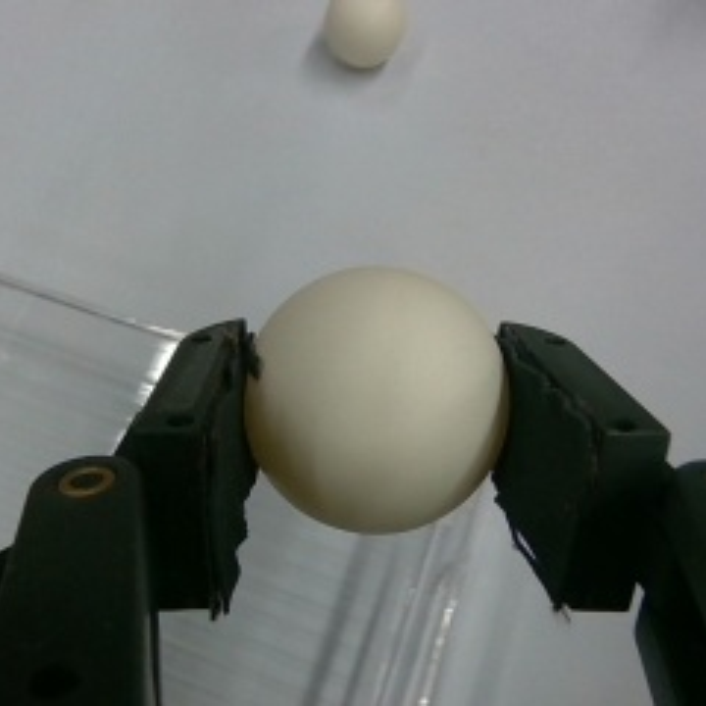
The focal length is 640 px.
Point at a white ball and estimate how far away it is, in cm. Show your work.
Location: (366, 51)
Edges: (325, 33), (401, 33)
Size in the image = 401 − 325 = 76 px
Actual size ≈ 3.7 cm
Distance = focal length × actual size ÷ size in the image = 640 × 3.7 ÷ 76 = 31.2 cm
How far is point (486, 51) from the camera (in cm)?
32.8
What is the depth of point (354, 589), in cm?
24.8
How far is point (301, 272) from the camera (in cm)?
29.2
